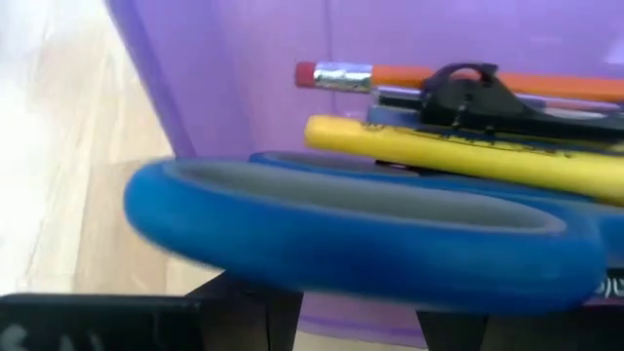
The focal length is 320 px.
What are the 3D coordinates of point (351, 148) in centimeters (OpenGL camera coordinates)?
(1.1, 0.9, -9.3)

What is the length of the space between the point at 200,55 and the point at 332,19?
70 millimetres

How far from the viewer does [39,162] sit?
0.16 metres

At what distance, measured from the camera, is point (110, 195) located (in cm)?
15.0

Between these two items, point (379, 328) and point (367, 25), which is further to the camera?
point (367, 25)

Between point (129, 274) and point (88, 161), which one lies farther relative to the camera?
point (88, 161)

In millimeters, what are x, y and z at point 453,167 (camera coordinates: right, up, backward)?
(38, 3, -87)

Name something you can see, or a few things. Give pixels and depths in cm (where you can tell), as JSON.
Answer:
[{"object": "black pen", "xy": [487, 97], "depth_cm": 8.9}, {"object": "blue handle", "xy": [292, 211]}, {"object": "blue-handled scissors", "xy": [361, 224]}]

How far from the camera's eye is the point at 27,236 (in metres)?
0.15

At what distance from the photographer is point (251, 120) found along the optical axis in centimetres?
15.3

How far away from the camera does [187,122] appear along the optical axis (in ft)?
0.52

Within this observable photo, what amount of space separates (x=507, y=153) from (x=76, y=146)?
0.630 feet

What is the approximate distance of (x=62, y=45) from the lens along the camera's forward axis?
0.601 feet

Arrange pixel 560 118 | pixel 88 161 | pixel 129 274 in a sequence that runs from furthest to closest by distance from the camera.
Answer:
1. pixel 88 161
2. pixel 129 274
3. pixel 560 118

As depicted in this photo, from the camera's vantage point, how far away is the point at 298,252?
0.04 meters

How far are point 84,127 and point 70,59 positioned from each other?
0.155 ft

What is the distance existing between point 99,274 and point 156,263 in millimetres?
28

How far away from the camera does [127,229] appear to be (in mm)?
144
